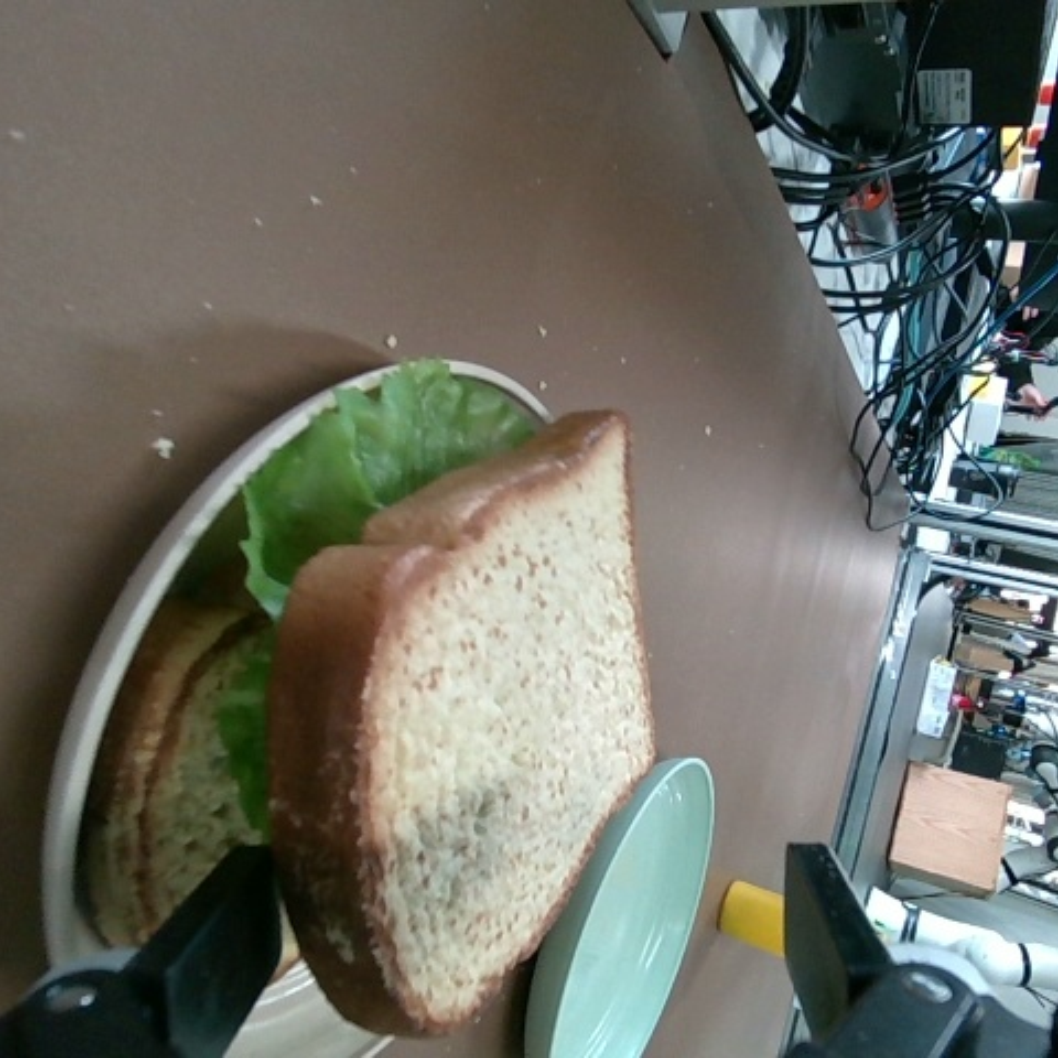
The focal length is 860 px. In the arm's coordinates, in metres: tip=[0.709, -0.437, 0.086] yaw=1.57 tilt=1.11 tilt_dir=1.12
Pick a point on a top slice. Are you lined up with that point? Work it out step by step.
Top slice: pixel (472, 728)
Spot straight below the gripper: (494, 843)
Error right in the image: about 0.001 m
Error up in the image: about 0.027 m
Image right, in the arm's axes = (cos(yaw), sin(yaw)) = (cos(1.57), sin(1.57)) = (0.001, 1.000)
Image up, in the arm's axes = (-sin(yaw), cos(yaw)) = (-1.000, 0.001)
Move = error right * image right + error up * image up = 0.001 * (0.001, 1.000) + 0.027 * (-1.000, 0.001) = (-0.027, 0.001) m
Target = tip + move = (0.709, -0.437) + (-0.027, 0.001) = (0.682, -0.436) m
Length of the move = sqrt((-0.027)^2 + 0.001^2) = 0.027 m
Lined up (within 0.02 m)? 0.027 >= 0.02, so no
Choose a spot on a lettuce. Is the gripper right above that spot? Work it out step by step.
Lettuce: pixel (362, 463)
Spot straight below the gripper: (494, 843)
Error right in the image: about 0.035 m, ignoring height (the point only appears left of the landing spot because of the viewpoint)
Error up in the image: about 0.058 m
Image right, in the arm's axes = (cos(yaw), sin(yaw)) = (cos(1.57), sin(1.57)) = (0.001, 1.000)
Image up, in the arm's axes = (-sin(yaw), cos(yaw)) = (-1.000, 0.001)
Move = error right * image right + error up * image up = 0.035 * (0.001, 1.000) + 0.058 * (-1.000, 0.001) = (-0.058, 0.035) m
Target = tip + move = (0.709, -0.437) + (-0.058, 0.035) = (0.651, -0.402) m
Length of the move = sqrt((-0.058)^2 + 0.035^2) = 0.068 m
Lined up (within 0.02 m)? 0.068 >= 0.02, so no
